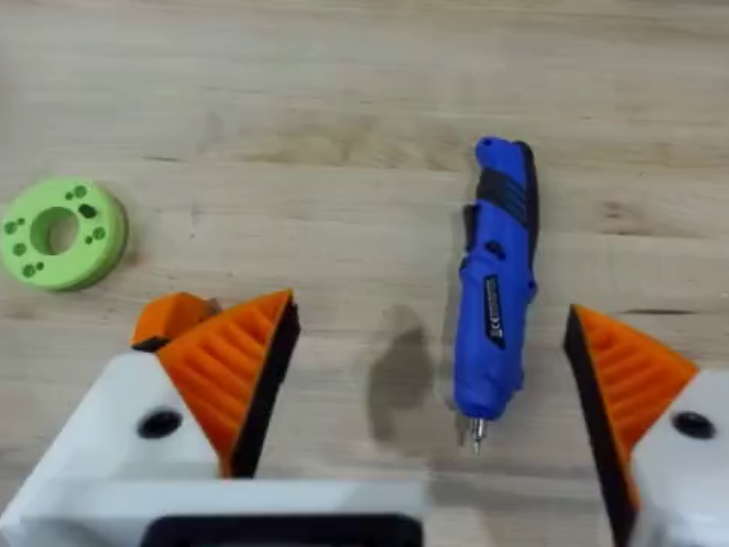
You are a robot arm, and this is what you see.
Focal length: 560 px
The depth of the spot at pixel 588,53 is 44 centimeters.
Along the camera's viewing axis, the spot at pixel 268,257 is 44 centimeters out.
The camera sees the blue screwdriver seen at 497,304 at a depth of 37 centimeters.
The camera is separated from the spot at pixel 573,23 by 45 centimeters.
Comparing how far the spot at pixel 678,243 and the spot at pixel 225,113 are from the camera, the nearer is the spot at pixel 678,243.
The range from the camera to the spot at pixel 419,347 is 41 centimeters.
